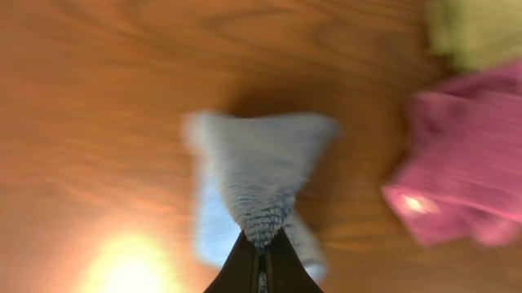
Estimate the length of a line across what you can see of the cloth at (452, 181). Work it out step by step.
True size ≈ 18.5 cm
Edges: (452, 80), (452, 239)
Size in the image = 239 - 80 = 159 px
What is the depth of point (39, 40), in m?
0.325
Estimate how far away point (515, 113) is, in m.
0.248
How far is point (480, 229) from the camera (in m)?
0.280
